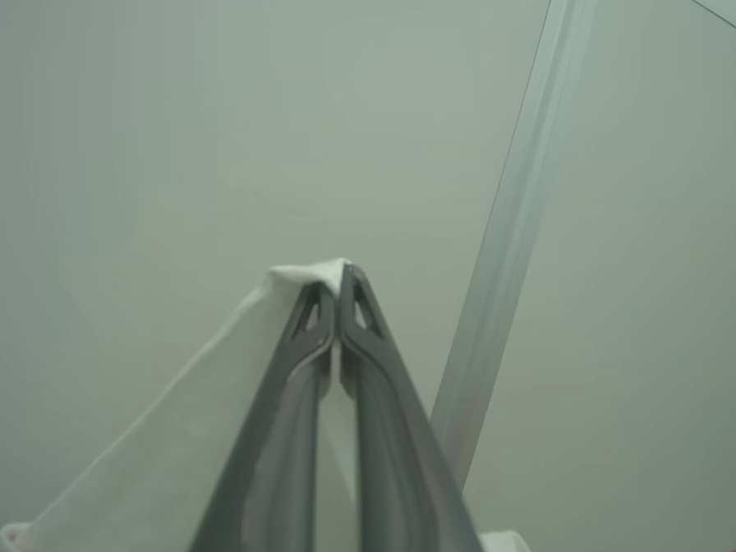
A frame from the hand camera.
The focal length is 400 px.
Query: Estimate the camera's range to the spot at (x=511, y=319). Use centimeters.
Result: 52.6 cm, roughly.
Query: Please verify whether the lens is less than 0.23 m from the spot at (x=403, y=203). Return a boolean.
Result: False
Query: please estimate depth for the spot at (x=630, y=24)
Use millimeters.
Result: Roughly 570 mm.
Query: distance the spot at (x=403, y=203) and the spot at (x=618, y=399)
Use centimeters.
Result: Estimated: 43.0 cm.
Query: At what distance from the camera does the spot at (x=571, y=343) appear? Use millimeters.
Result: 563 mm or so.
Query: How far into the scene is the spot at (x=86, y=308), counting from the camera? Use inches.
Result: 12.5 in.
